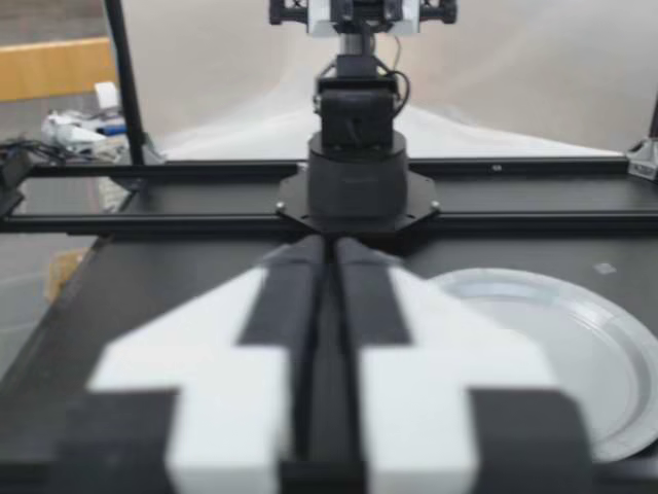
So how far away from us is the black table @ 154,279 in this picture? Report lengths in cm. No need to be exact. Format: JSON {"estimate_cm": 72}
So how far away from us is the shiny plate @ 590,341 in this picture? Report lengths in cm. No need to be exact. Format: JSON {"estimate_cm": 59}
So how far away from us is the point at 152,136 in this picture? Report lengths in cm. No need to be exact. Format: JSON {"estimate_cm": 113}
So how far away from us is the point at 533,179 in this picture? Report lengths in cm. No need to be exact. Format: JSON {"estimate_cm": 95}
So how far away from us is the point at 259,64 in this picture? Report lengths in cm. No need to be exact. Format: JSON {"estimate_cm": 114}
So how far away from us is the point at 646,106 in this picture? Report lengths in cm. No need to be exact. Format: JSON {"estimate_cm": 108}
